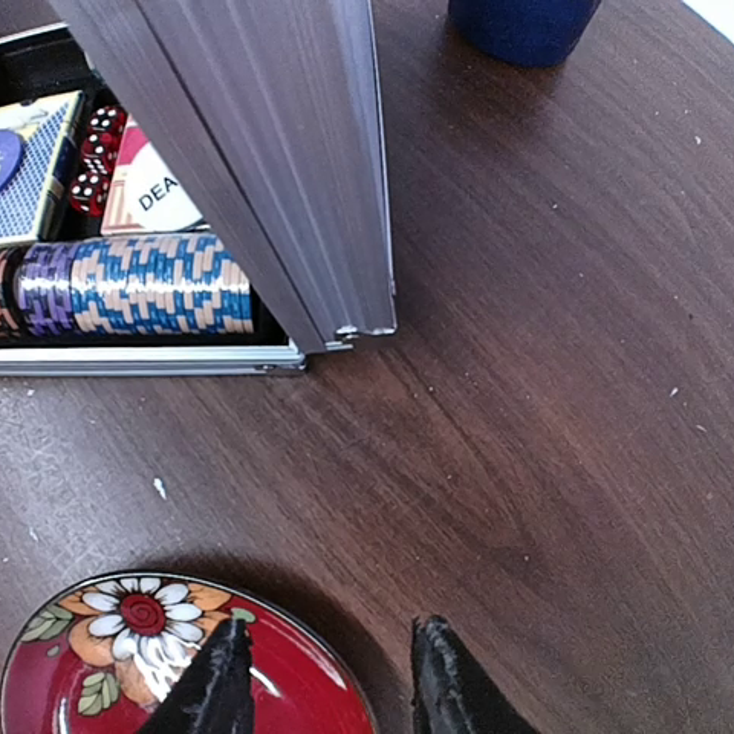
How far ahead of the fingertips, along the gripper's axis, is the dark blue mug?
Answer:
21.6 centimetres.
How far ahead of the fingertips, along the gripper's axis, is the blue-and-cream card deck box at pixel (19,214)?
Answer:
15.0 centimetres.
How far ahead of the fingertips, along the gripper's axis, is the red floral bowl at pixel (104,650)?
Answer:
4.9 centimetres.
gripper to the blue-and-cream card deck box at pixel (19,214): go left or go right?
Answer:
Left.
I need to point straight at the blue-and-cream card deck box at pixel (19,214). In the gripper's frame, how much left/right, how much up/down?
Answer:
14.2 centimetres to the left, 6.8 centimetres up.
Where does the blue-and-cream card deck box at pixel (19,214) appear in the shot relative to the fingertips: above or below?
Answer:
Above.
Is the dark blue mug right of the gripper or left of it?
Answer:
Right.
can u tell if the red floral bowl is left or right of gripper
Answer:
Left.
